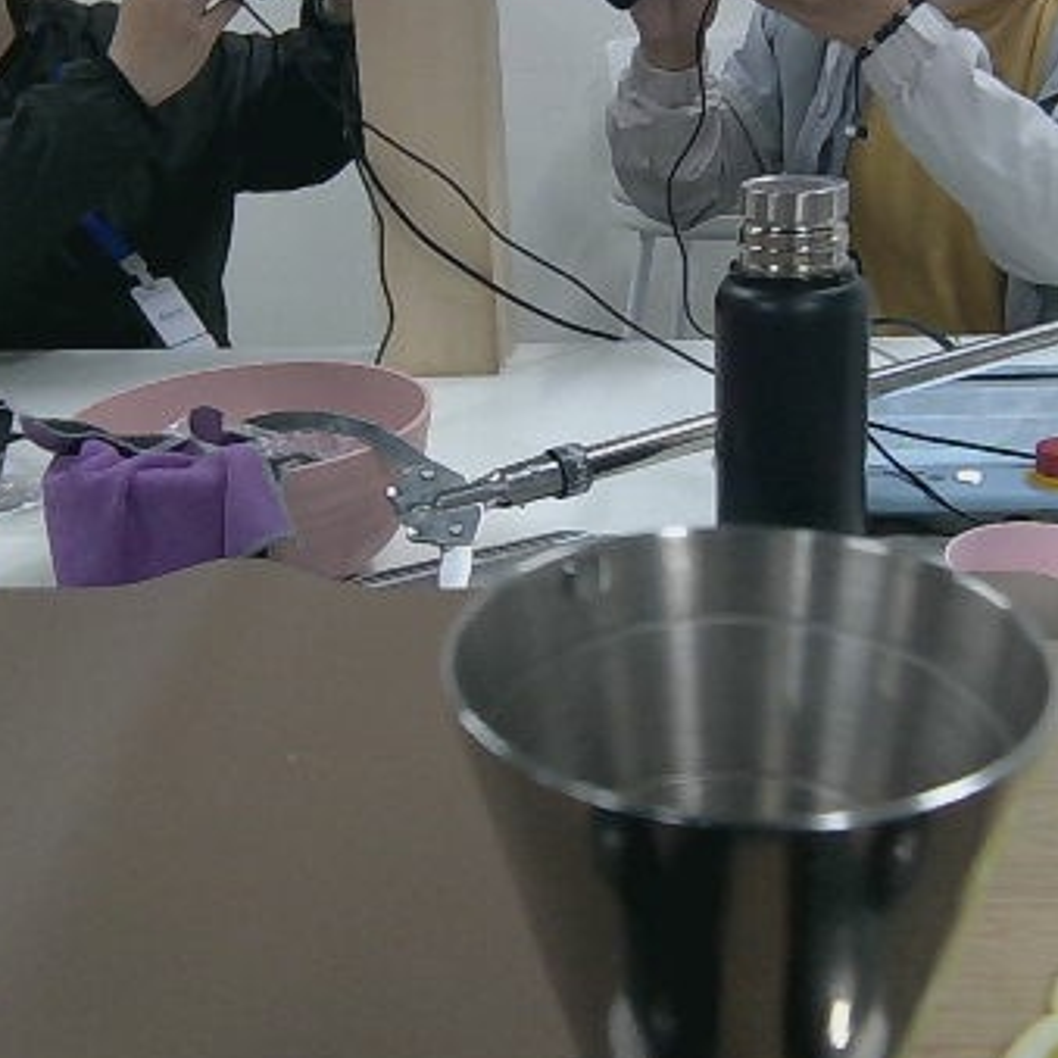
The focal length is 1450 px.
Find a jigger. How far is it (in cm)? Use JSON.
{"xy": [753, 738], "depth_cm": 17.5}
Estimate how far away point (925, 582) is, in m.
0.166
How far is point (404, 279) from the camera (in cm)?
112.7
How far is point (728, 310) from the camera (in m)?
0.648
